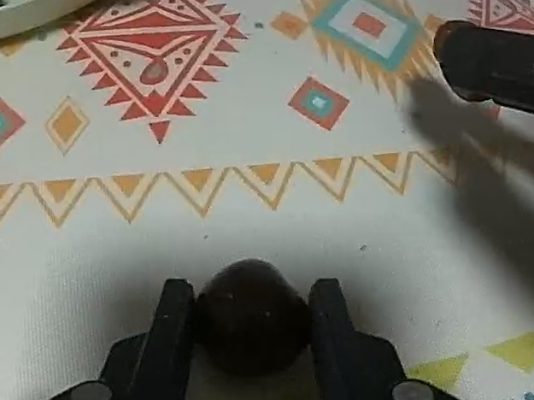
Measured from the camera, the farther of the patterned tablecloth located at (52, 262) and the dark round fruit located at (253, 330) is the patterned tablecloth.
